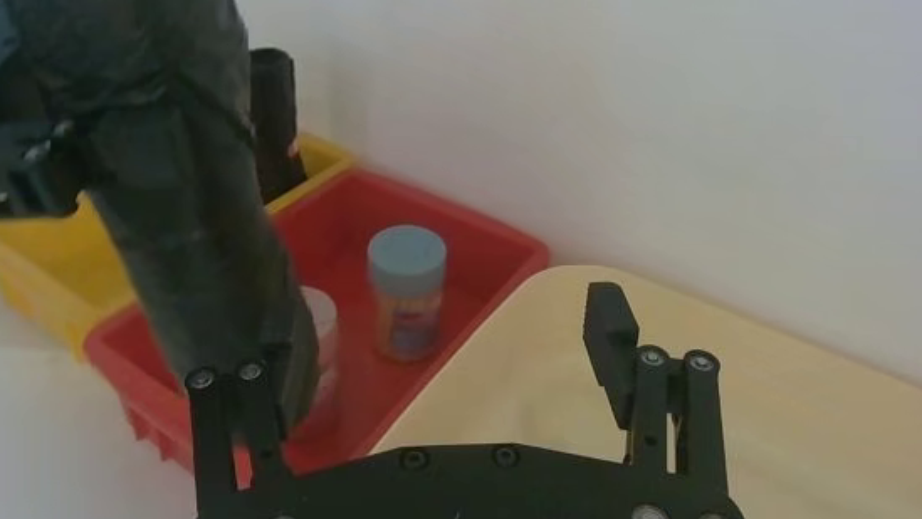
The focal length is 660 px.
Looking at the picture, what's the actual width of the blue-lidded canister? I'd estimate 4.0 centimetres.
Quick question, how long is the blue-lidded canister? I'd say 8.8 centimetres.
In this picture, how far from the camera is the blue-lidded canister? It's roughly 40.7 centimetres from the lens.
